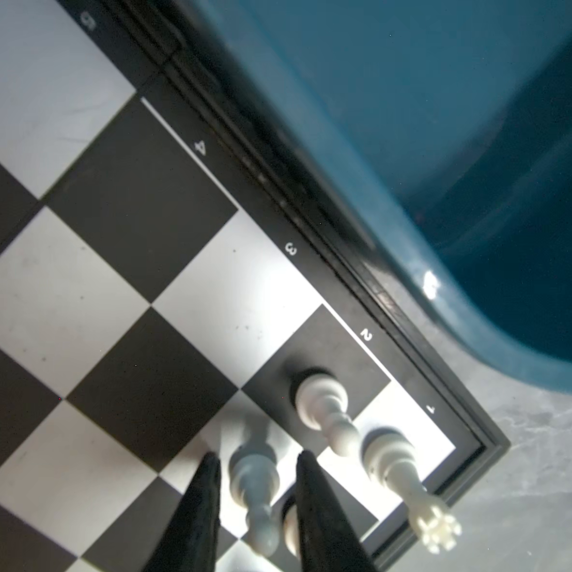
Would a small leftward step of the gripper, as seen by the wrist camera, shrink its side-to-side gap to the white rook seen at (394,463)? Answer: no
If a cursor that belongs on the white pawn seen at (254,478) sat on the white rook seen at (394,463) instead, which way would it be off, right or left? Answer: right
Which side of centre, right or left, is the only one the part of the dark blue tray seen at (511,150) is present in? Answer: right
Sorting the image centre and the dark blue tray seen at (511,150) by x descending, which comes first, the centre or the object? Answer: the object
